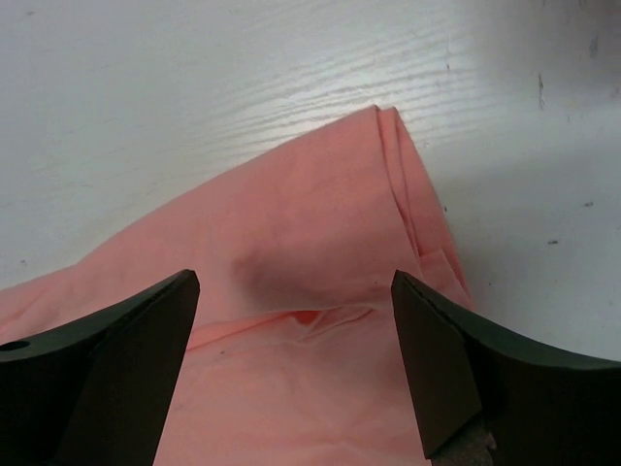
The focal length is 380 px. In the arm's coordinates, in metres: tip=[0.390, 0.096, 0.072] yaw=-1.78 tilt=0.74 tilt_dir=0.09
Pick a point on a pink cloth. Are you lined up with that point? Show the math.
Pink cloth: at (294, 240)
Going straight down, the gripper lands at: (327, 250)
Gap right in the picture ≈ -0.018 m
Gap up in the picture ≈ 0.005 m
Picture right, in the arm's axes = (cos(yaw), sin(yaw)) = (cos(-1.78), sin(-1.78)) = (-0.208, -0.978)
Picture up, in the arm's axes = (-sin(yaw), cos(yaw)) = (0.978, -0.208)
Move = gap right * picture right + gap up * picture up = -0.018 * (-0.208, -0.978) + 0.005 * (0.978, -0.208) = (0.009, 0.017) m
New position = tip + move = (0.390, 0.096) + (0.009, 0.017) = (0.399, 0.113) m
Length of the move = sqrt(0.009^2 + 0.017^2) = 0.019 m
Lined up (within 0.02 m)? 0.019 < 0.02, so yes
